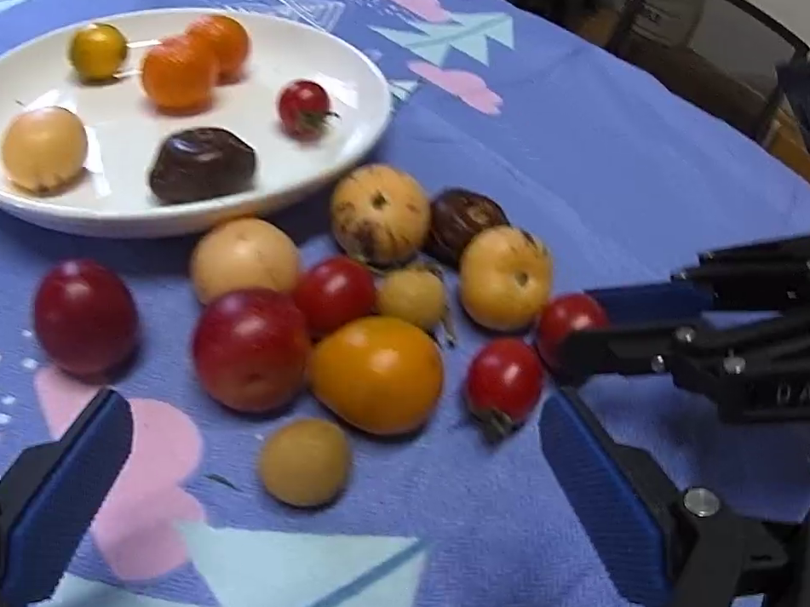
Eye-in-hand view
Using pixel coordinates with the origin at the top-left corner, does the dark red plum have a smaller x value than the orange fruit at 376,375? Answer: yes
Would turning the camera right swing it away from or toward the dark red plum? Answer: away from
